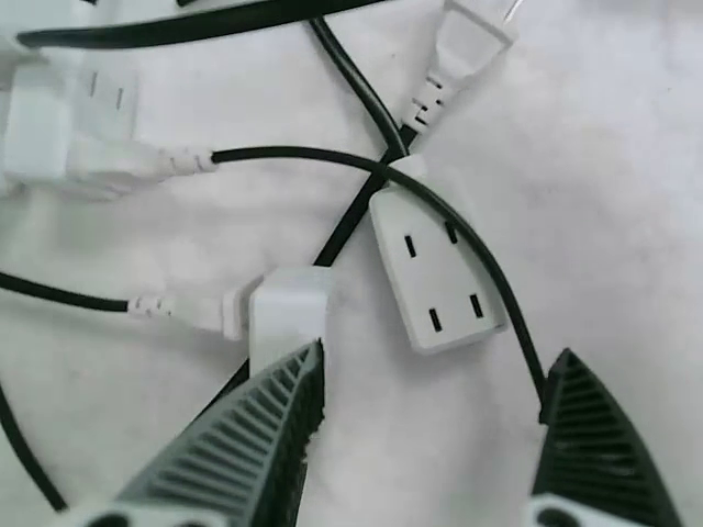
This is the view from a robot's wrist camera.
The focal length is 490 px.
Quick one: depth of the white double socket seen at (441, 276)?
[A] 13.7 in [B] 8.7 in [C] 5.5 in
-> C
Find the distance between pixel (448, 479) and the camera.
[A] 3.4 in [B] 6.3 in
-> B
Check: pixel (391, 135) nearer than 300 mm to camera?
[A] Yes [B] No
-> A
